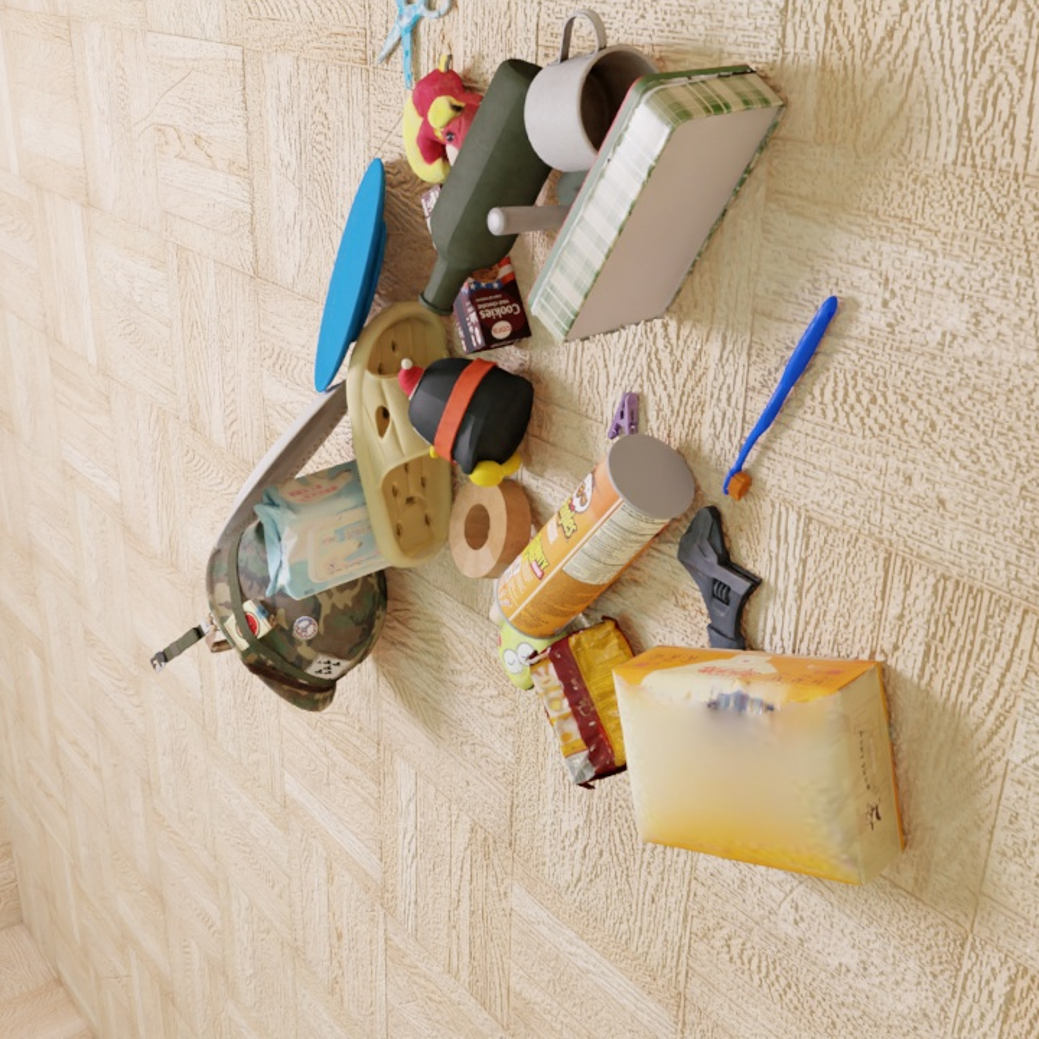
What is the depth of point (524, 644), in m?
1.190
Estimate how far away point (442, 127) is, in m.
1.087
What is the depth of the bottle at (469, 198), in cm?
105.0
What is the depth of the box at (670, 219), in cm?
91.0
